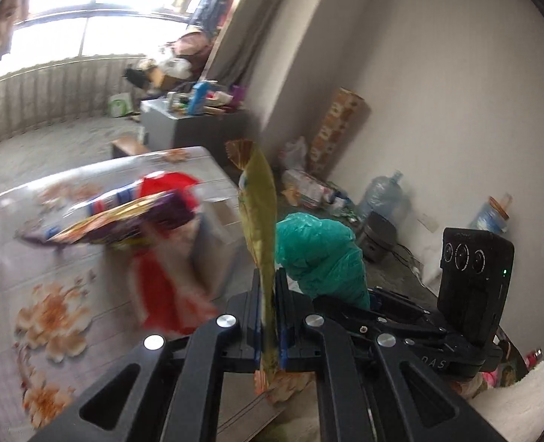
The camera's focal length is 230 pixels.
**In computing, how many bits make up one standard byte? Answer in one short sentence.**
A standard byte is made up of eight bits.

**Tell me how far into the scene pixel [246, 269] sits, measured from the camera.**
About 0.401 m from the camera.

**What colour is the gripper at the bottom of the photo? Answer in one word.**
Black

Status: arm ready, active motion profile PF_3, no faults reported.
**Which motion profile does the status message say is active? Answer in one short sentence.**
The active motion profile is PF_3.

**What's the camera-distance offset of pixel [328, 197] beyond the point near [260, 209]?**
1.474 m farther.

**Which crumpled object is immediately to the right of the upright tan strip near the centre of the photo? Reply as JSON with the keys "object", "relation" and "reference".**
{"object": "teal crumpled object", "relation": "next to", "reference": "upright tan strip"}

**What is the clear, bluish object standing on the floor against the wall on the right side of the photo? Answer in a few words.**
A large water bottle

